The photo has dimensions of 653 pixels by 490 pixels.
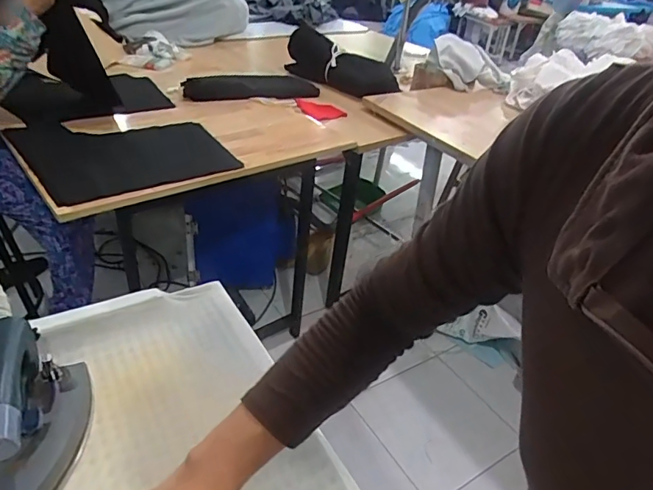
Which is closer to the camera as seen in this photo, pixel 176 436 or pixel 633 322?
pixel 633 322

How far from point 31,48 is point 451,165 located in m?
2.003

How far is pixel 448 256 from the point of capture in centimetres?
37.0

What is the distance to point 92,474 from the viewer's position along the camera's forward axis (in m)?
0.508

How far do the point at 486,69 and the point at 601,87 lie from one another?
1.717 meters

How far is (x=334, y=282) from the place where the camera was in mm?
1971

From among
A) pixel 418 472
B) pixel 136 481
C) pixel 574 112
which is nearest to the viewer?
pixel 574 112

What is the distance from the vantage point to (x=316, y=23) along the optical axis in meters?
2.564

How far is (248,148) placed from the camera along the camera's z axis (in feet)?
4.297

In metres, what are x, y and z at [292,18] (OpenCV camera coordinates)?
(-0.184, -1.218, 2.605)

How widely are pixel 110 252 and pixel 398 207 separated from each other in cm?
145.6

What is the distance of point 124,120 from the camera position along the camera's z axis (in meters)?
1.373

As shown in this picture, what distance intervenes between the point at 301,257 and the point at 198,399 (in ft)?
3.803

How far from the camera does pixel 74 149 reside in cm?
130.8

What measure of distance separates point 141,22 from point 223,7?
43.7 centimetres

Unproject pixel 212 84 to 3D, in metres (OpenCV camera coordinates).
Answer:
(-0.379, -0.533, 1.611)

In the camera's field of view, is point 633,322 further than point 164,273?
No

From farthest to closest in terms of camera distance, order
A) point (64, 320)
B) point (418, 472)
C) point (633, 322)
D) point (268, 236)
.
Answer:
point (268, 236), point (418, 472), point (64, 320), point (633, 322)

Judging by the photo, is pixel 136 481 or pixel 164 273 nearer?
pixel 136 481

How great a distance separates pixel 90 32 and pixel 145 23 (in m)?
0.221

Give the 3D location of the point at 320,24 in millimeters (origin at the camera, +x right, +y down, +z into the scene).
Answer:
(-34, -1181, 2592)

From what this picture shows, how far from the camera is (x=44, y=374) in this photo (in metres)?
0.552

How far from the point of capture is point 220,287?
0.777 m
